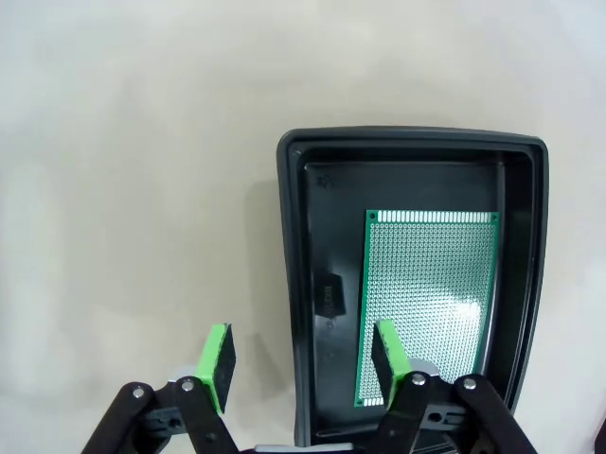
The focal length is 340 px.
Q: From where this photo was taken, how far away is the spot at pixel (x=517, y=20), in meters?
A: Around 0.157m.
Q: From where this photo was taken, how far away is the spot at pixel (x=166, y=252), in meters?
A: Around 0.171m.
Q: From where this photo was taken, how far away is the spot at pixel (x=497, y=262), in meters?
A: Around 0.179m.
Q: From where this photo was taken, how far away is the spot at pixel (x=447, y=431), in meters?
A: Around 0.092m.
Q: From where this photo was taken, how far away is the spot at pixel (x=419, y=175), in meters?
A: Around 0.169m.
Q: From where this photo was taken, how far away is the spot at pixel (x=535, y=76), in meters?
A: Around 0.163m.
